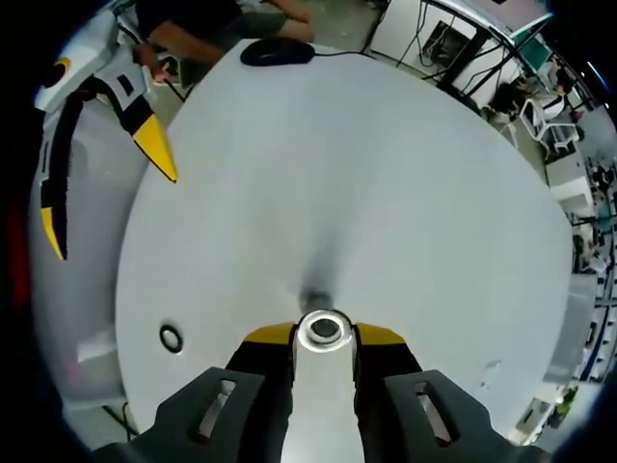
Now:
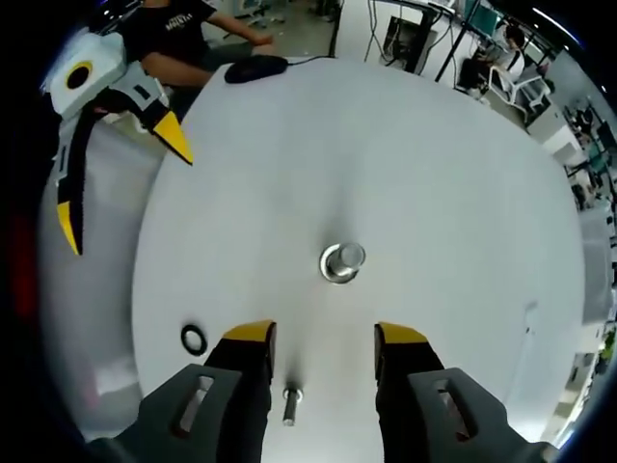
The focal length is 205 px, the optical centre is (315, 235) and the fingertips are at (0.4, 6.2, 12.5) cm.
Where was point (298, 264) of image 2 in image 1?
[280, 282]
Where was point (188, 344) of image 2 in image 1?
[167, 342]
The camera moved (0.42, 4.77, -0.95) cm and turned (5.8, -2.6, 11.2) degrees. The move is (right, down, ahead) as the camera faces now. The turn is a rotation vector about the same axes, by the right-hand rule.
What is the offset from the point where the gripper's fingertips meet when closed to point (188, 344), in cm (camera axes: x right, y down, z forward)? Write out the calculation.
Same point in image 1: (167, 342)
Lens distortion: too large to triangulate
Depth by eye ≈ 16.6 cm
Right of the camera ≈ -13.6 cm
Down from the camera ≈ 11.7 cm
Offset = (right, down, depth) - fingertips = (-13.6, 11.7, 16.6) - (0.4, 6.2, 12.5) = (-14.0, 5.5, 4.1) cm
Between the fingers? no
